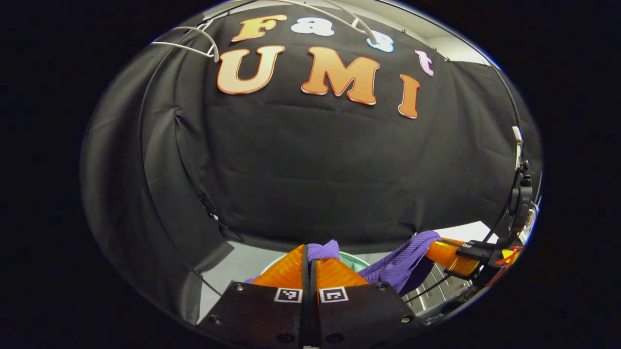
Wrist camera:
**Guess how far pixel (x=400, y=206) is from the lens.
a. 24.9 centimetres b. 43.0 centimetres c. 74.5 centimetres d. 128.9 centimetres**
c

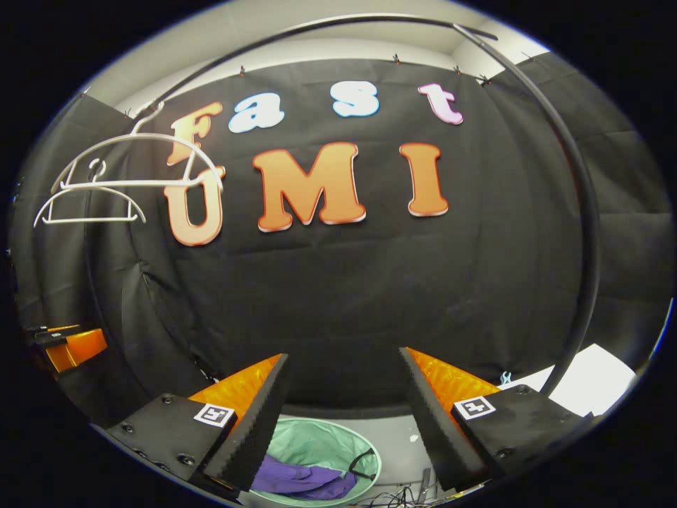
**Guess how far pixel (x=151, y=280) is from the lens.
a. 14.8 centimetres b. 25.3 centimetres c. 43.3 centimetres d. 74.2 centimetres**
d

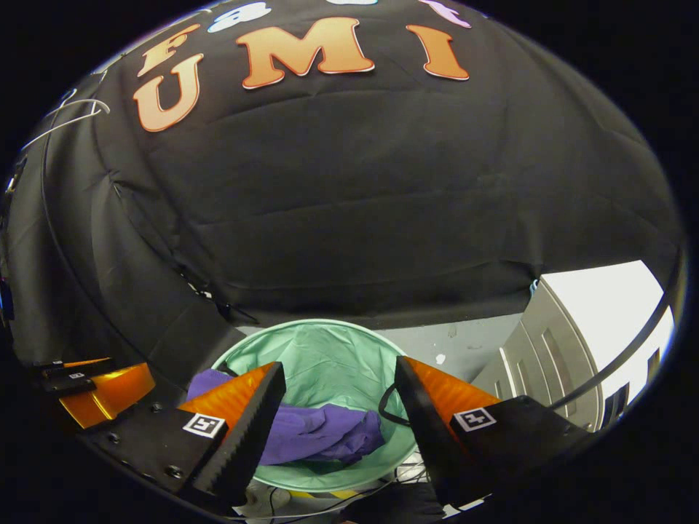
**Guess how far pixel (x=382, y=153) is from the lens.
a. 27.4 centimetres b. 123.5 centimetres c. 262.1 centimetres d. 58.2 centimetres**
d

